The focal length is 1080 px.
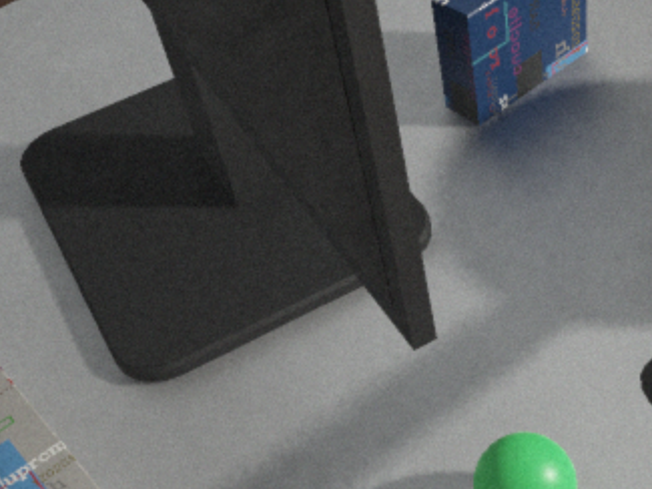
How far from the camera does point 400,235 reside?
0.943 ft

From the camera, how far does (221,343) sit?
0.508 m

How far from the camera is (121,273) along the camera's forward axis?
55.4 cm

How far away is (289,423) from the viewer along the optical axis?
47.7cm

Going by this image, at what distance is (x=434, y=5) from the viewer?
0.570 m

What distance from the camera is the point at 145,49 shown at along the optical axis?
2.363 feet

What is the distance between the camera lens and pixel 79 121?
0.657 meters

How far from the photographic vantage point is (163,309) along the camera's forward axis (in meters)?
0.530

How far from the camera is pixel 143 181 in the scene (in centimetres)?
60.4
